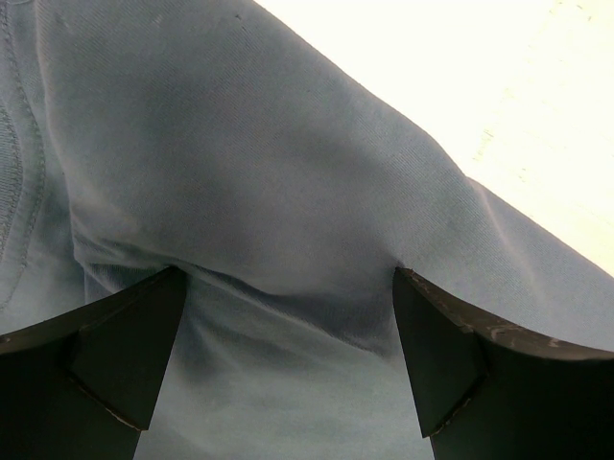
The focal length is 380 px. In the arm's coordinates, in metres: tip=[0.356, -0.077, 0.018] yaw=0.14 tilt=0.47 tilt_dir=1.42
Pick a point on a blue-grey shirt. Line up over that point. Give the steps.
Blue-grey shirt: pixel (269, 172)
Going straight down, the gripper lands at: (286, 275)
Offset right in the image ≈ -0.005 m
Offset up in the image ≈ 0.041 m
Image right, in the arm's axes = (cos(yaw), sin(yaw)) = (cos(0.14), sin(0.14)) = (0.990, 0.140)
Image up, in the arm's axes = (-sin(yaw), cos(yaw)) = (-0.140, 0.990)
Move = offset right × image right + offset up × image up = -0.005 × (0.990, 0.140) + 0.041 × (-0.140, 0.990) = (-0.011, 0.040) m
Target = tip + move = (0.356, -0.077) + (-0.011, 0.040) = (0.345, -0.037) m
Length of the move = √((-0.011)² + 0.040²) = 0.041 m
Lined up before moving (within 0.02 m)? 0.041 ≥ 0.02, so no
